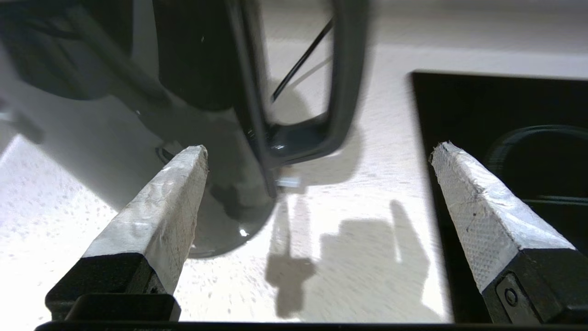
1. Which is nearer in depth, point (350, 59) or point (391, 125)?
point (350, 59)
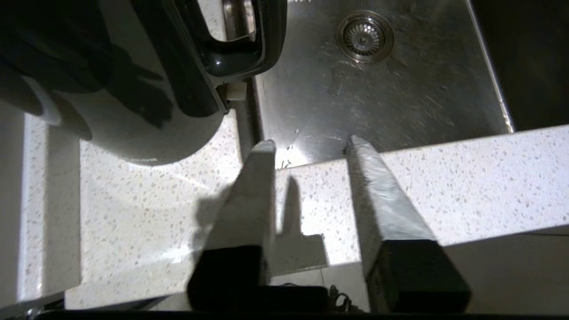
2. Which is nearer in depth, point (406, 59) or the counter at (147, 199)?
the counter at (147, 199)
